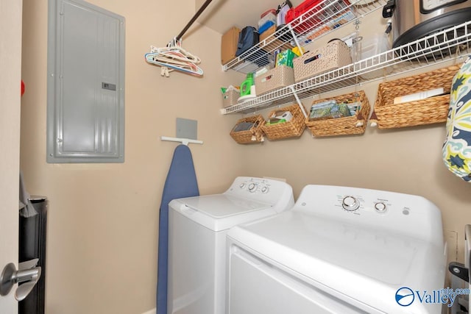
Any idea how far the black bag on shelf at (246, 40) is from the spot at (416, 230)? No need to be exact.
5 feet.
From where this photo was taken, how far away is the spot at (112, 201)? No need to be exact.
5 feet.
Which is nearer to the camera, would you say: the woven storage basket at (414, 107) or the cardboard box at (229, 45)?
The woven storage basket.
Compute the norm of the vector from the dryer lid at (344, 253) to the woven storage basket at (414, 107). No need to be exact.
2 feet.
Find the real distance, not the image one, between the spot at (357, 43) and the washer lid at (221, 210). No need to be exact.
4 feet.
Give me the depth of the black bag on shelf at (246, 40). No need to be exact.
6 feet.
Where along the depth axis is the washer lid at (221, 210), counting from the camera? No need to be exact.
4 feet.
